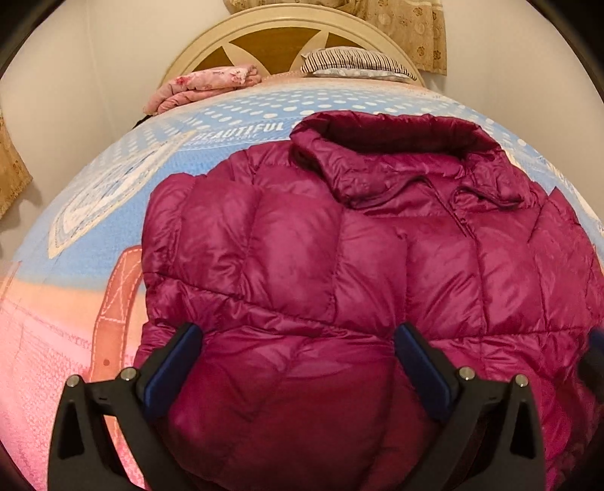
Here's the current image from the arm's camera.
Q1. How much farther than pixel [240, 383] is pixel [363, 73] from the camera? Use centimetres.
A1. 73.3

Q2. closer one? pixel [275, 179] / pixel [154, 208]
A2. pixel [154, 208]

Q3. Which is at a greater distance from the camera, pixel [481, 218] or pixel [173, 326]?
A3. pixel [481, 218]

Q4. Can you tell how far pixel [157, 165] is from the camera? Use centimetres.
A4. 29.7

